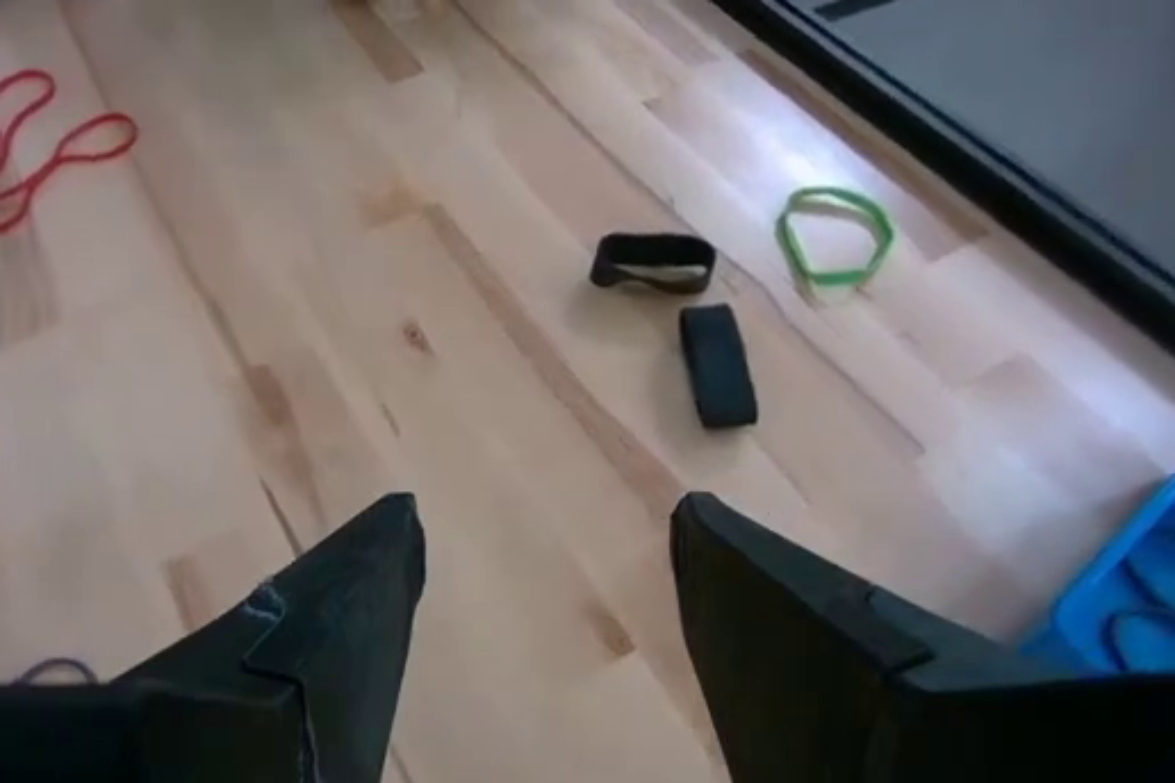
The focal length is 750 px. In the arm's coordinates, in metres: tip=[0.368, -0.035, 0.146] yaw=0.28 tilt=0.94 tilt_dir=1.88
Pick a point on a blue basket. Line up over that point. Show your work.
Blue basket: at (1137, 613)
Spot straight below the gripper: (539, 723)
Offset right in the image ≈ 0.209 m
Offset up in the image ≈ 0.033 m
Image right, in the arm's axes = (cos(yaw), sin(yaw)) = (cos(0.28), sin(0.28)) = (0.961, 0.276)
Image up, in the arm's axes = (-sin(yaw), cos(yaw)) = (-0.276, 0.961)
Move = offset right * image right + offset up * image up = 0.209 * (0.961, 0.276) + 0.033 * (-0.276, 0.961) = (0.192, 0.089) m
Target = tip + move = (0.368, -0.035) + (0.192, 0.089) = (0.560, 0.054) m
Length of the move = sqrt(0.192^2 + 0.089^2) = 0.212 m
Lined up before moving (within 0.02 m)? 0.212 >= 0.02, so no
